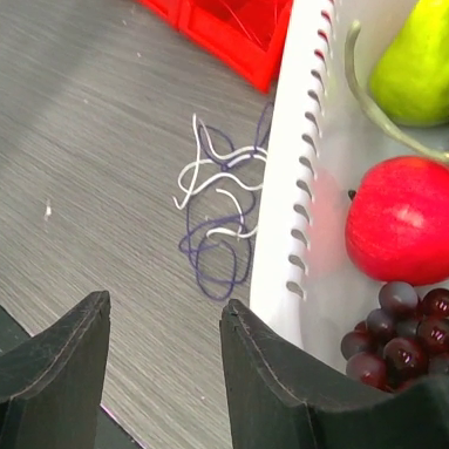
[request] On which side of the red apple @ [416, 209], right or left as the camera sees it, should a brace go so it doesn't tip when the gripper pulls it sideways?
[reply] left
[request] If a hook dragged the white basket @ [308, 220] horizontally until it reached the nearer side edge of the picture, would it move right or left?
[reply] right
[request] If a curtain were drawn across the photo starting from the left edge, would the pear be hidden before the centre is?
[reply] no
